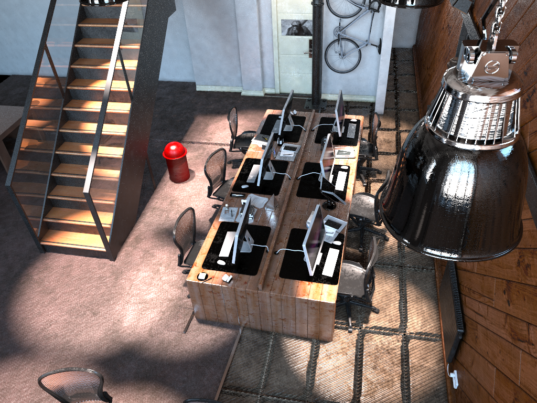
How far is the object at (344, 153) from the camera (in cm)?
722.9
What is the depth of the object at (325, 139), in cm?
727.2
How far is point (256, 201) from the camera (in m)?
6.480
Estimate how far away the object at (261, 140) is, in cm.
763.7
